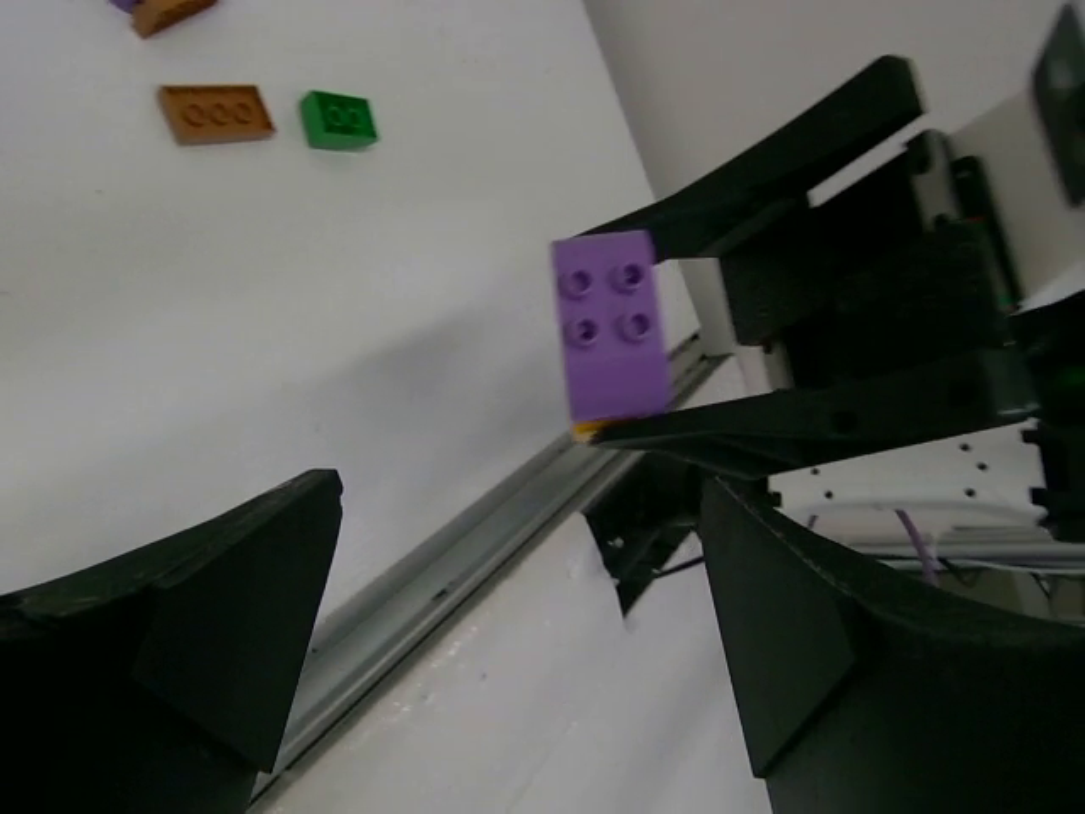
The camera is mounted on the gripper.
If the arm was aimed at the brown lego at (205, 114) but stopped at the purple brick at (604, 278), on which side of its target did it miss, left or right? Answer: Right
After turning this image a quarter turn counterclockwise, is the purple brick at (604, 278) below or above the green brick at (336, 119)? Answer: Above
If the photo is revealed on screen with a downward wipe, which of the purple brick at (604, 278) or the green brick at (336, 119) shows up first? Answer: The green brick
Using a camera frame where z increases straight out from the lens, is the z value of the purple brick at (604, 278) smaller than that of the green brick at (336, 119)? Answer: Yes
